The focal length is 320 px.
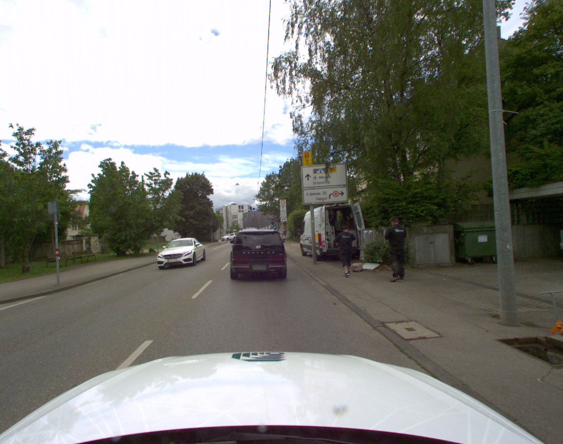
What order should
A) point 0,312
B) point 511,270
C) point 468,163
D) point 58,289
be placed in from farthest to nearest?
1. point 468,163
2. point 58,289
3. point 0,312
4. point 511,270

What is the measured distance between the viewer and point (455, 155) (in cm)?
1629

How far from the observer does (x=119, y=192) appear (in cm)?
2193

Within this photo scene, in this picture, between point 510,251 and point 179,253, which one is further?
point 179,253

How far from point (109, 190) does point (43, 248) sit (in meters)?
8.04

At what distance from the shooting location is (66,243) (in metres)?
27.2

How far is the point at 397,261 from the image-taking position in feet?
30.8

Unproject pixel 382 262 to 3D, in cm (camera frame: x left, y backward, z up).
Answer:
(-352, -1175, -143)

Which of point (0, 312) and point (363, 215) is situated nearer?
point (0, 312)

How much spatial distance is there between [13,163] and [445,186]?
16.8 m

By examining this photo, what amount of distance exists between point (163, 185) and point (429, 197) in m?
20.9

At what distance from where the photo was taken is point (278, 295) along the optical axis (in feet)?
25.6

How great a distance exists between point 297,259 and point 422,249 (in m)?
7.47

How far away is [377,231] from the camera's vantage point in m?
12.5

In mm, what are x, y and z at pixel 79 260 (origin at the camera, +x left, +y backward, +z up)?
(14122, -21283, -2686)

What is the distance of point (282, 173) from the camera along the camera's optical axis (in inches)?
2188

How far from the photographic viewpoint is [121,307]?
661 centimetres

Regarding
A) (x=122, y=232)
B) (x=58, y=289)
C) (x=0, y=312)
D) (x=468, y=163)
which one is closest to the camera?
(x=0, y=312)

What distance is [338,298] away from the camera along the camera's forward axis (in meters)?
7.53

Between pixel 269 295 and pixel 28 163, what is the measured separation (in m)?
12.5

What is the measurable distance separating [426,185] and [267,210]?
45.0 metres

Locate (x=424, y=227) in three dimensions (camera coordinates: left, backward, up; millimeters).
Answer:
(-4899, -11633, -189)

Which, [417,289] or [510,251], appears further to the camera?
[417,289]
